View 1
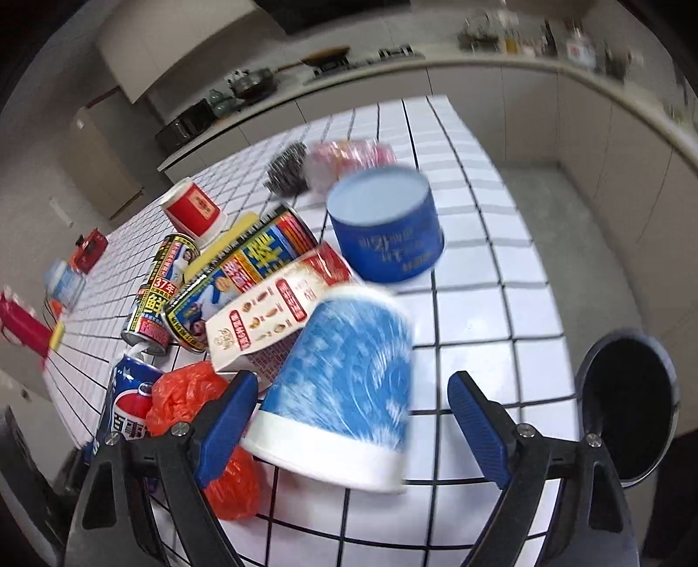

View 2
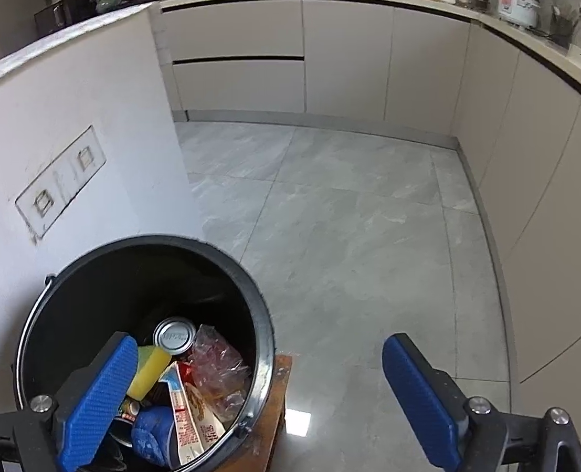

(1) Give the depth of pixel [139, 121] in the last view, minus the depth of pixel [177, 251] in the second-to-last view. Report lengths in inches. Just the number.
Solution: 12.4
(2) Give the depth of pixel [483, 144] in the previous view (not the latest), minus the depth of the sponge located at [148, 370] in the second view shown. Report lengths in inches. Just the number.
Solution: 41.2
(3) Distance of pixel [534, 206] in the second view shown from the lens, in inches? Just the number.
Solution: 30.7
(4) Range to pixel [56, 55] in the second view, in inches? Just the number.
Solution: 12.2
